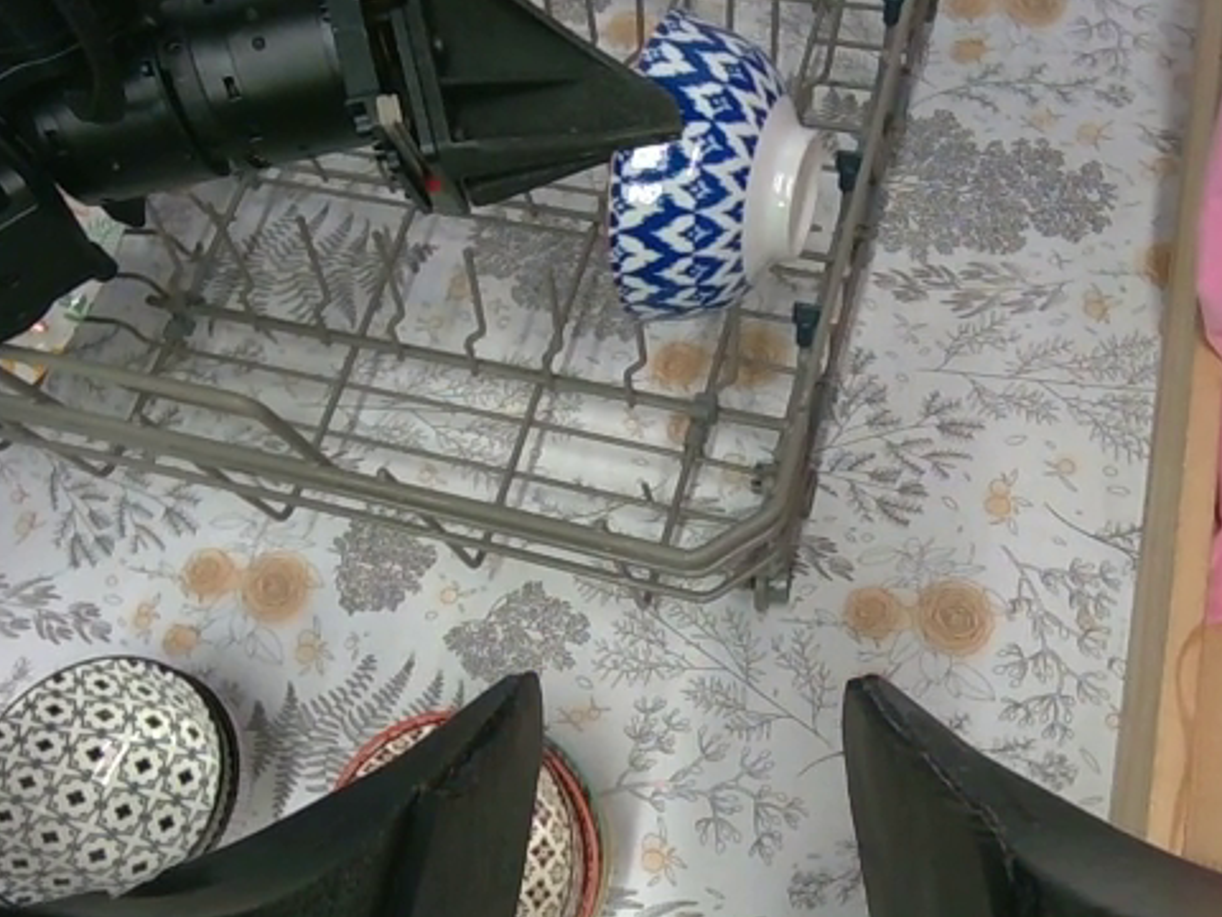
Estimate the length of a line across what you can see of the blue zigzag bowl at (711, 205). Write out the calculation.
True span ≈ 9.7 cm
Opposite edges: (683, 314), (749, 44)
Span in pixels = √((749 − 683)² + (314 − 44)²) = 278 px
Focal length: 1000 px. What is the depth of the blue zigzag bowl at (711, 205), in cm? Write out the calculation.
Depth = focal length × true span / span in pixels = 1000 × 9.7 / 278 = 34.9 cm
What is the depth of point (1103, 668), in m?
0.486
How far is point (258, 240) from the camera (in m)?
0.605
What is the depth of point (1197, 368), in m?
0.474
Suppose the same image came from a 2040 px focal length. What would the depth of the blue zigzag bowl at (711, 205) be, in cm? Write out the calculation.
Depth = focal length × true span / span in pixels = 2040 × 9.7 / 278 = 71.2 cm
